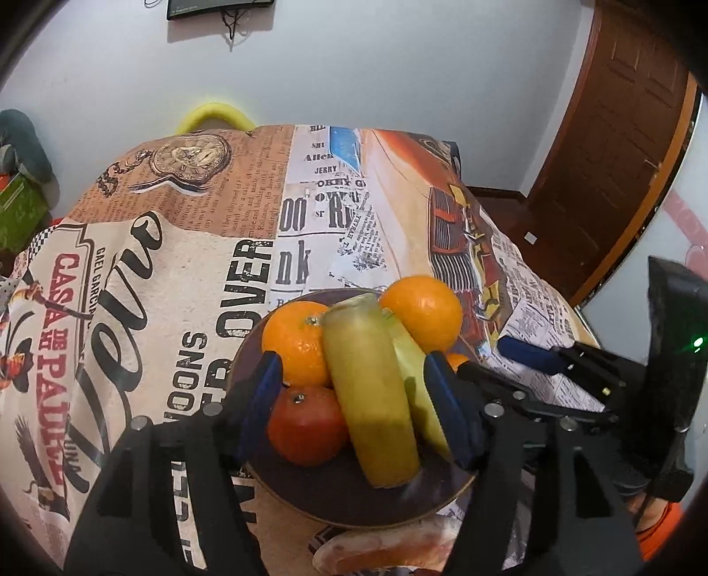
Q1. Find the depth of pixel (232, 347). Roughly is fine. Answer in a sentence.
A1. Along the camera's viewing axis, pixel (232, 347) is 200 millimeters out.

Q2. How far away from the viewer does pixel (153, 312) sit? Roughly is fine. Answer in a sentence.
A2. In this image, the depth of pixel (153, 312) is roughly 196 millimeters.

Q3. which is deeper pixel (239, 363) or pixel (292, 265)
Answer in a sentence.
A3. Of the pair pixel (239, 363) and pixel (292, 265), the one farther out is pixel (292, 265).

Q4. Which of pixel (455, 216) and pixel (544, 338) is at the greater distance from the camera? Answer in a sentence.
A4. Of pixel (455, 216) and pixel (544, 338), the one sitting further away is pixel (455, 216).

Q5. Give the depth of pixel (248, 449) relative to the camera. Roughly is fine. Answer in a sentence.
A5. Pixel (248, 449) has a depth from the camera of 71 millimeters.

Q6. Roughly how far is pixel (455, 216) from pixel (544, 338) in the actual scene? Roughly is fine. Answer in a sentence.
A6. Between pixel (455, 216) and pixel (544, 338), the distance is 200 millimeters.

